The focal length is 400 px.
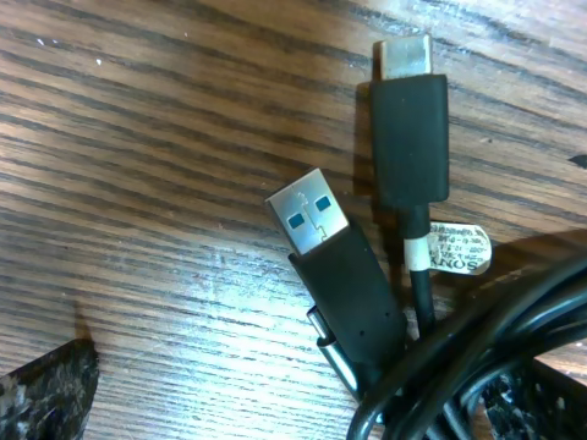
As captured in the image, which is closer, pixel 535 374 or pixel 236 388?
pixel 535 374

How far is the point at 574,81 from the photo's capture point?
70mm

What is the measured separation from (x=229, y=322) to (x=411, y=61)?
6.6 cm

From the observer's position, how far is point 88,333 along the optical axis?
0.306ft

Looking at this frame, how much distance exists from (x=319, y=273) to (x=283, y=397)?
1.67 inches

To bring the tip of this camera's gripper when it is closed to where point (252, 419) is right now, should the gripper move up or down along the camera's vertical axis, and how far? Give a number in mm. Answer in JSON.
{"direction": "down", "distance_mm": 19}

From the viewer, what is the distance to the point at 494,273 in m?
0.09

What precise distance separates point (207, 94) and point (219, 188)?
0.059 feet

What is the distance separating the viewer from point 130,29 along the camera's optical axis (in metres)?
0.07

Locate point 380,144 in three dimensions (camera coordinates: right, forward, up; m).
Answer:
(0.015, 0.070, 0.013)

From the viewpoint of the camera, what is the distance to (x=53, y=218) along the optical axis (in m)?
0.08

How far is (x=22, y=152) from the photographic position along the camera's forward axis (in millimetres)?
76

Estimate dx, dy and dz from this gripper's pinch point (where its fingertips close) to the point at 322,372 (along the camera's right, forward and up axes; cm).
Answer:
(0.9, 0.2, -0.3)

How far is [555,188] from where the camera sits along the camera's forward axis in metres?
0.08

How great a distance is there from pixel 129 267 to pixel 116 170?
0.02 m

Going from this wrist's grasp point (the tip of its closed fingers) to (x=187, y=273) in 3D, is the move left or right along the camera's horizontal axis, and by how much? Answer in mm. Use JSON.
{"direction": "left", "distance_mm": 22}

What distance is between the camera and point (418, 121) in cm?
6.8

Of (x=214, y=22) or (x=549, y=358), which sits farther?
(x=549, y=358)

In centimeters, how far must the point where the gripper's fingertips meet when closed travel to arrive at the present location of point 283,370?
0.4

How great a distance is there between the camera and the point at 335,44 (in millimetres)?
68

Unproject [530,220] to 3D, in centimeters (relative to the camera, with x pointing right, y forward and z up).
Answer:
(4.8, 8.1, 0.0)

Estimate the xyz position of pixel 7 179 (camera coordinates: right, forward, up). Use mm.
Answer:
(-57, 78, 8)

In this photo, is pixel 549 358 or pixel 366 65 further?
pixel 549 358

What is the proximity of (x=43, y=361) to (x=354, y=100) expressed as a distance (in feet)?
0.26

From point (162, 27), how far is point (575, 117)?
75 mm
